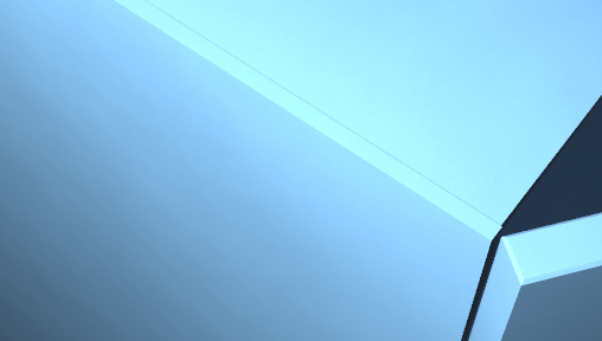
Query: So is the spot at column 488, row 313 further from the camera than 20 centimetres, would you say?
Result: yes
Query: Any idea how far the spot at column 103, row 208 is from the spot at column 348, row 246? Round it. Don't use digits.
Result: fourteen centimetres
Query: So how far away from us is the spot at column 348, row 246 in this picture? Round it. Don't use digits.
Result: thirty-seven centimetres
